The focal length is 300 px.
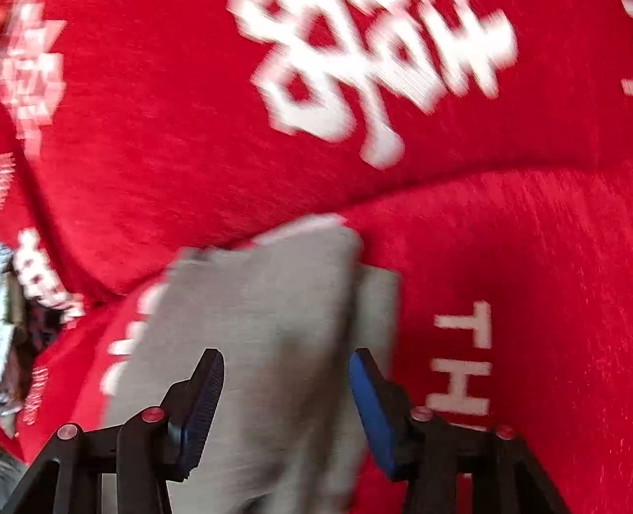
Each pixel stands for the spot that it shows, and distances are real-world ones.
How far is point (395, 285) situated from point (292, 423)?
0.104 m

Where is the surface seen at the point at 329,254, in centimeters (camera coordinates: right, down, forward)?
(0.9, -0.2, 20.3)

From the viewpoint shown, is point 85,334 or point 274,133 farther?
point 85,334

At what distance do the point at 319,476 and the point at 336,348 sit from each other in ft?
0.231

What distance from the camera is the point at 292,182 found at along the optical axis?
9.70 inches

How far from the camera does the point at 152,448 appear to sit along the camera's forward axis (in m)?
0.056

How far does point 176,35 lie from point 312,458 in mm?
297

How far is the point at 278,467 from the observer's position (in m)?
0.119

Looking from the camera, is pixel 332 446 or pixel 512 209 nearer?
pixel 332 446

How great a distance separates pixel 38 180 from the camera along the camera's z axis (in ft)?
1.118

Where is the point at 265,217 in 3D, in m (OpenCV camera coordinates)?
(-0.048, -0.038, 0.284)

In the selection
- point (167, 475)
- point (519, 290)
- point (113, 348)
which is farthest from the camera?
point (113, 348)

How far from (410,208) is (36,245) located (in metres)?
0.722

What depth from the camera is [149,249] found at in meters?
0.338

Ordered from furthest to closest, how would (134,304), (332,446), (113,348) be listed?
(134,304), (113,348), (332,446)

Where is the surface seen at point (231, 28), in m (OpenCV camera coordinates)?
(-0.055, -0.165, 0.164)

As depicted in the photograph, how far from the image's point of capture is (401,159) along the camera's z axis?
21.4 centimetres

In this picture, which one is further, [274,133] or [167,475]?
[274,133]

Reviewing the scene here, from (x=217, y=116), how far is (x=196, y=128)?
0.023 metres

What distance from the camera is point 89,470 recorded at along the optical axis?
0.046 metres

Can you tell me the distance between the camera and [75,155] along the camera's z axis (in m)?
0.261

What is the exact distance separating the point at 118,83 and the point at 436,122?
0.892ft

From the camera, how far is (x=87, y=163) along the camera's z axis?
264 mm
